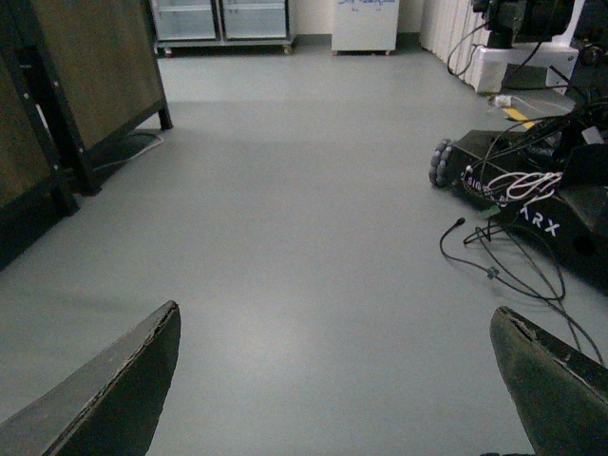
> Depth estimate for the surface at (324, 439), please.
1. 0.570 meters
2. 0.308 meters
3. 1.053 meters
1.
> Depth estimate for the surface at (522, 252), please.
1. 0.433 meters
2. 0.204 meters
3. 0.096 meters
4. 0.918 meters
4.
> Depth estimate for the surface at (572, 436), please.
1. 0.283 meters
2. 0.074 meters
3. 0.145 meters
2.
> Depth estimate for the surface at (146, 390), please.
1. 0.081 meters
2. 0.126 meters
1.
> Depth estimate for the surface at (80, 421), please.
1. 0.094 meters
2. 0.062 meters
2.
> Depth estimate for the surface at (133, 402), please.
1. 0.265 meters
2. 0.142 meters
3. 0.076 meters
3.
